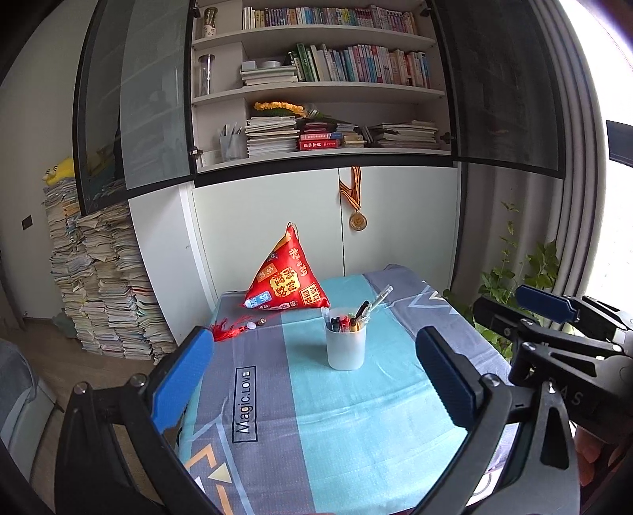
Estimate the distance from the camera to pixel 383,118. Tell me briefly.
Answer: That's 102.2 cm.
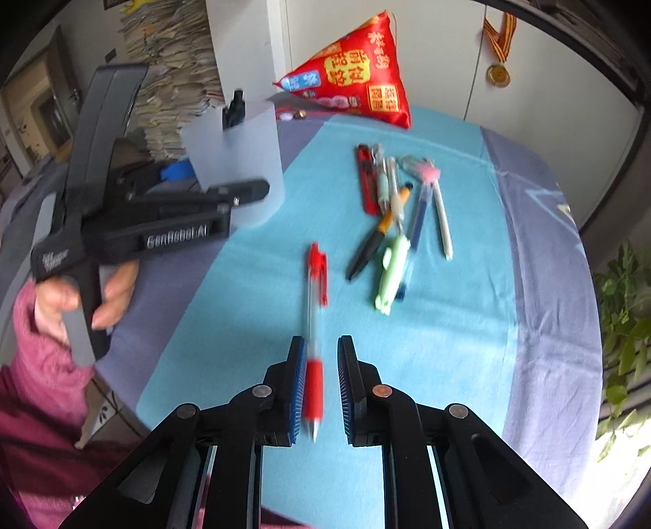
Estimate the distance from the camera to pixel 269,88. Tell me briefly.
Answer: That's 59.6 cm.
